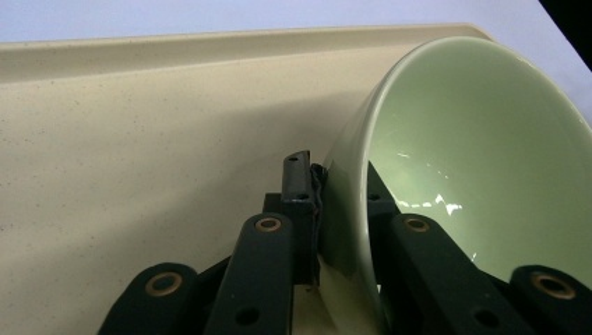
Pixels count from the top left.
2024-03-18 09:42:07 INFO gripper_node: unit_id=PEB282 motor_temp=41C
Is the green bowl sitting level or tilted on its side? Tilted on its side
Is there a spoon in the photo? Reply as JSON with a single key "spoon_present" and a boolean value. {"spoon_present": false}
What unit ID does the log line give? PEB282
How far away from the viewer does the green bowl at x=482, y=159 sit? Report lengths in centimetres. 14.8
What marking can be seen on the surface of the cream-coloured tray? It is dotted with small brown speckles.
